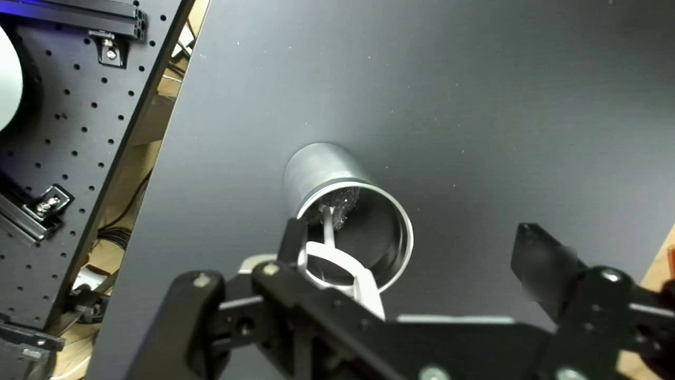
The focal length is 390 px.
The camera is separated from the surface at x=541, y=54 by 19 inches.
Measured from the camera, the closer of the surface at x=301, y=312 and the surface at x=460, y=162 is the surface at x=301, y=312.
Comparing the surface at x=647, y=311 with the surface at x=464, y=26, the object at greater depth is the surface at x=464, y=26.
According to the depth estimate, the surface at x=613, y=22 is 19 inches from the camera.
